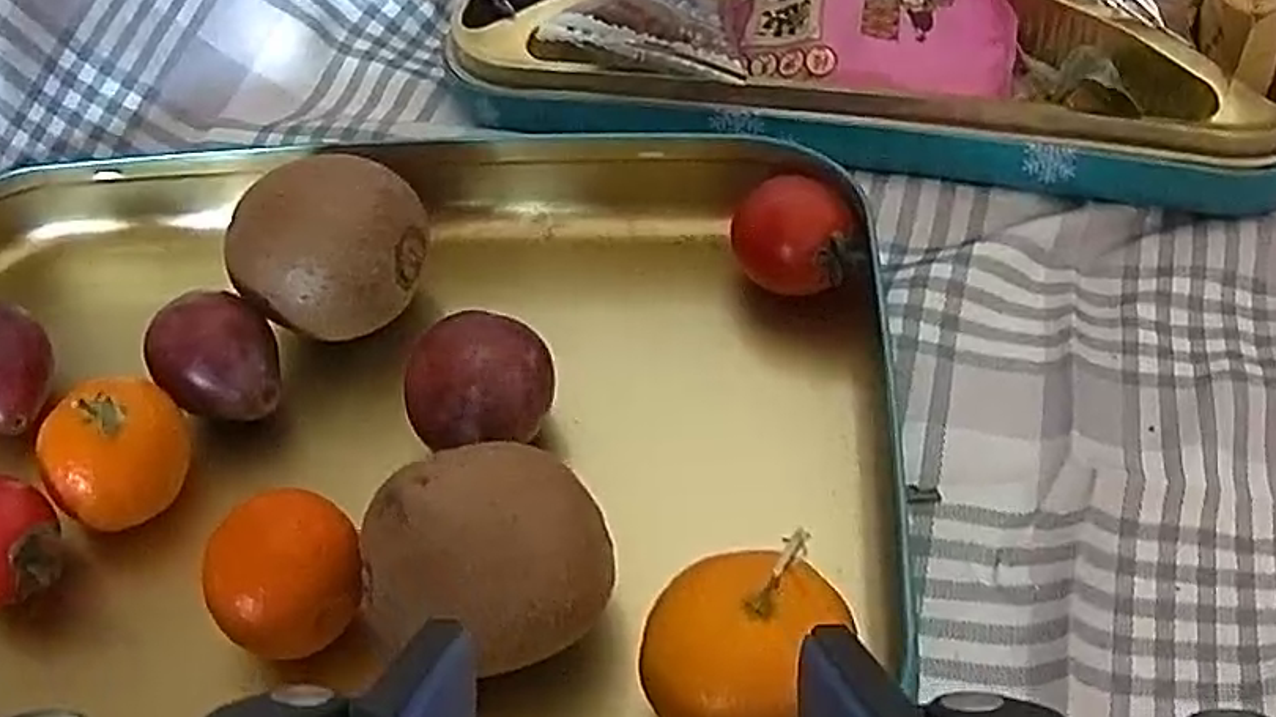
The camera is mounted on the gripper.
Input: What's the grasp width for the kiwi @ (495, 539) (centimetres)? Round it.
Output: roughly 5 cm
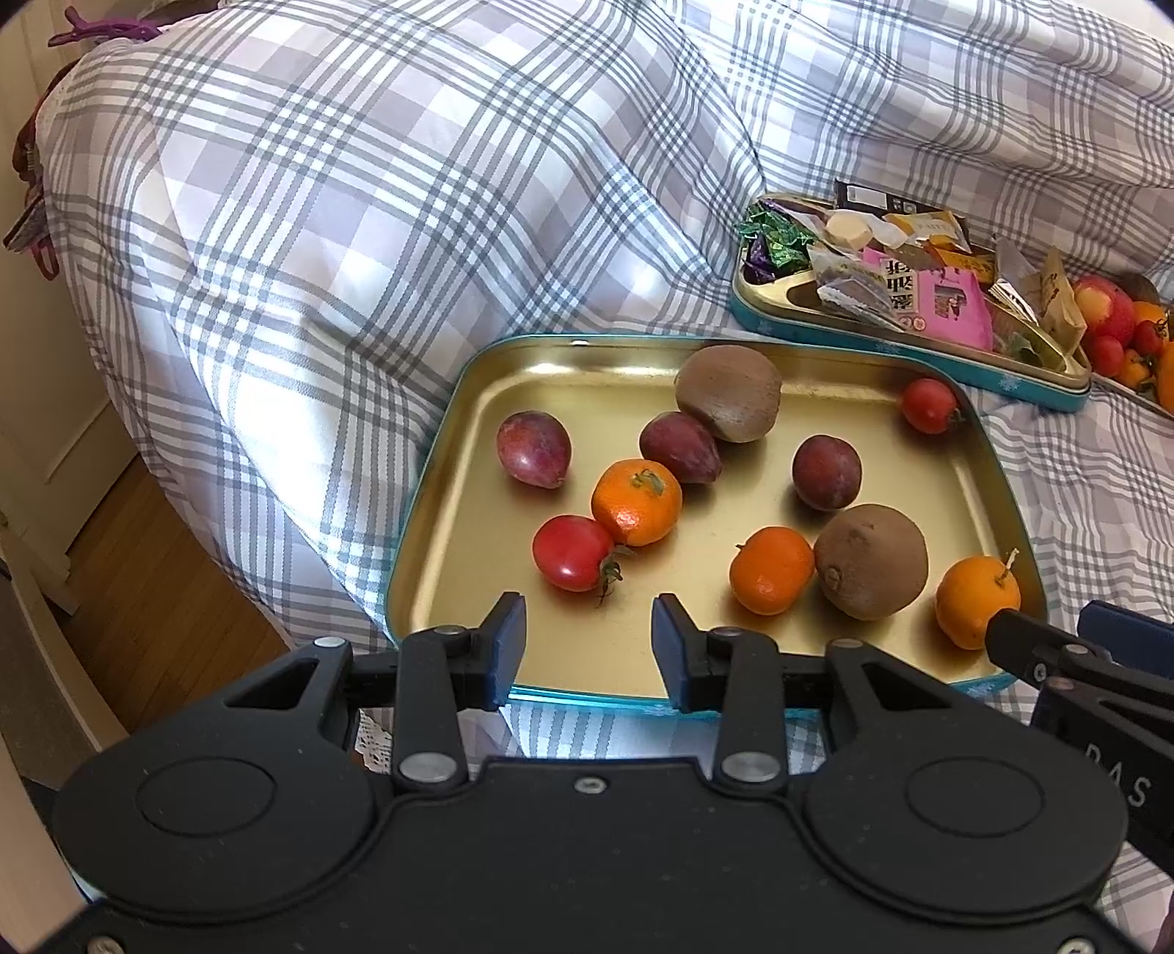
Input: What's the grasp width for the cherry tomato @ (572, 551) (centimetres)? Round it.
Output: roughly 4 cm
